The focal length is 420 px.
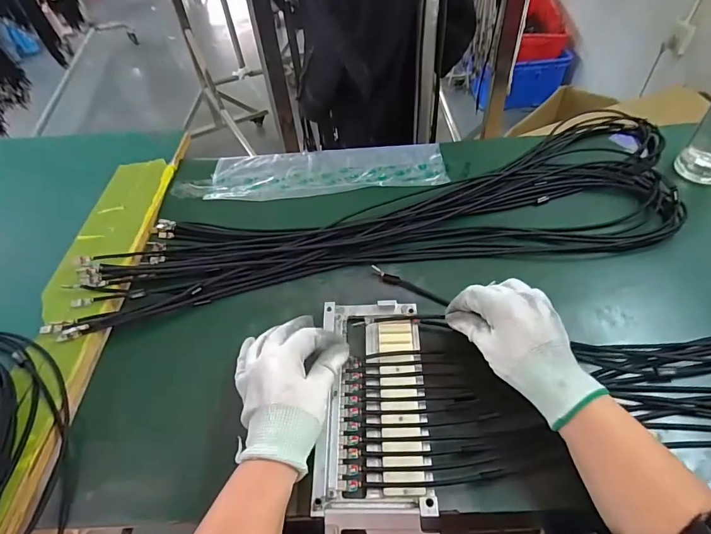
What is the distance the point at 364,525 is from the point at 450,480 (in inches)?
3.10

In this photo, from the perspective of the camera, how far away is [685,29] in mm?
1348

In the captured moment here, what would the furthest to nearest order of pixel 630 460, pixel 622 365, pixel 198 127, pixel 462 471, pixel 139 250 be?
pixel 198 127 > pixel 139 250 > pixel 622 365 > pixel 462 471 > pixel 630 460

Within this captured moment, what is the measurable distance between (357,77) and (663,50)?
4.344 ft

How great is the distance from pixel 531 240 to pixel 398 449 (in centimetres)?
31.1

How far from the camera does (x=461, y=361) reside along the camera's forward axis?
40.3 cm

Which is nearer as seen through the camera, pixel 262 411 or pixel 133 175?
pixel 262 411

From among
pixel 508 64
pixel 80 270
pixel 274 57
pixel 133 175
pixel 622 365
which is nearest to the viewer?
pixel 622 365

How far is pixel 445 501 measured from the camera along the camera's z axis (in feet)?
1.100

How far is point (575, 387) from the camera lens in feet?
1.048

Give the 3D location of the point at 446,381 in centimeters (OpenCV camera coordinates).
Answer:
(8.6, 10.8, 39.3)

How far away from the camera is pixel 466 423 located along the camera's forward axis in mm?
366

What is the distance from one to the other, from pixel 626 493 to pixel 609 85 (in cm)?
220.7

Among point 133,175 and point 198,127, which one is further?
point 198,127

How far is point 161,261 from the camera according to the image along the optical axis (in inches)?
20.58

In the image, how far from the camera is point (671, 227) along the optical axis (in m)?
0.501

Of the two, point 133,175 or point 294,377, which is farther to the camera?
point 133,175

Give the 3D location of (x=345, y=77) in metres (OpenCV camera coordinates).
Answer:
(-0.017, -0.336, 0.738)

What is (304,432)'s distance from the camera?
33.3 cm

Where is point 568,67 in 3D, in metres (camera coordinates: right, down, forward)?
(1.019, -0.950, 1.982)

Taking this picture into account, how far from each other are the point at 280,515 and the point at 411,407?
14.2 centimetres

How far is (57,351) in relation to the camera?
431 millimetres

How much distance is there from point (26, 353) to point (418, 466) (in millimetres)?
410
